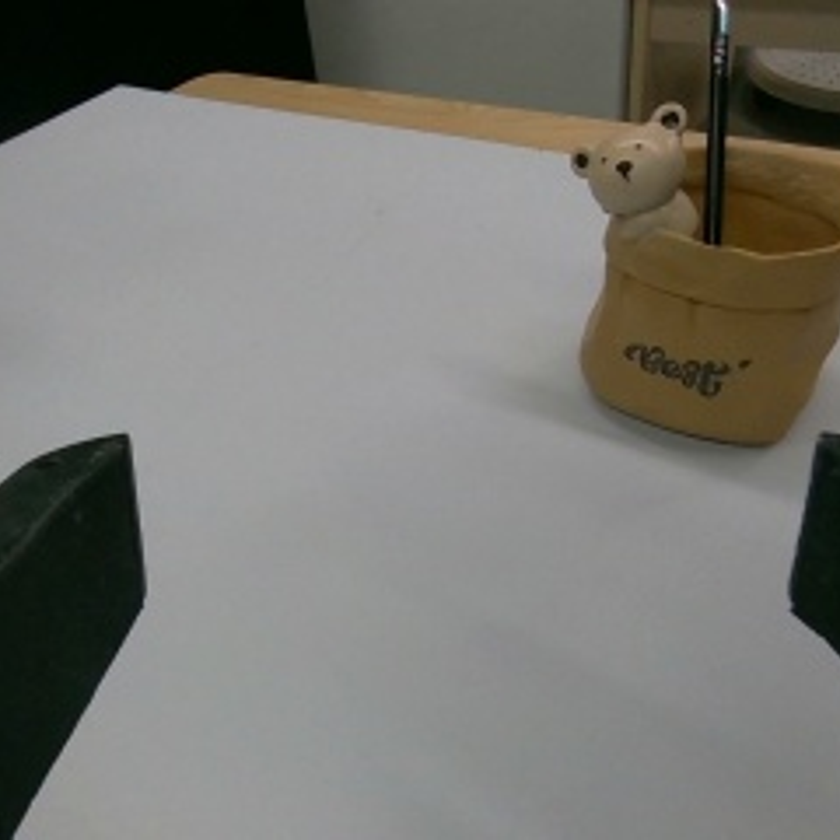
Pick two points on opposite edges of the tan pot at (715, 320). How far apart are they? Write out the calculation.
True span ≈ 9.8 cm
Opposite edges: (674, 430), (767, 151)
Span in pixels = √((767 - 674)² + (430 - 151)²) = 294 px
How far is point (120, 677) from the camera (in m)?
0.226
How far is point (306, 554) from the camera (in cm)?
25.2
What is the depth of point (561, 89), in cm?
151.5
